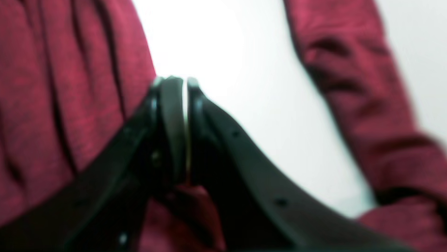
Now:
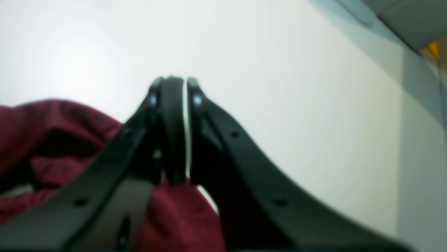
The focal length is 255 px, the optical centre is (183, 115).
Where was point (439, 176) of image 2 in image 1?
out of view
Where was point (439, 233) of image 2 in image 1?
out of view
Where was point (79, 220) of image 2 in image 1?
on the gripper
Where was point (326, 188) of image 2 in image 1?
out of view
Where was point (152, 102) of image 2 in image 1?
on the gripper
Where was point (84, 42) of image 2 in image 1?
[251, 8]
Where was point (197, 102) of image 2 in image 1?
on the gripper
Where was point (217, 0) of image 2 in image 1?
out of view
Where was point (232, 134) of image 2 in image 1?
on the gripper
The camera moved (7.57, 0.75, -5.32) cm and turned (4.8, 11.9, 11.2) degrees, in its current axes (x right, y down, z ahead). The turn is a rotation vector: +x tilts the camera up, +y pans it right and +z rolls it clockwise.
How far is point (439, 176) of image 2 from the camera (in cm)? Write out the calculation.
Same point in image 1: out of view, so can't triangulate
Estimated depth: about 34.1 cm
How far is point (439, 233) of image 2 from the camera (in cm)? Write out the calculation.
Same point in image 1: out of view, so can't triangulate
Estimated depth: about 29.4 cm
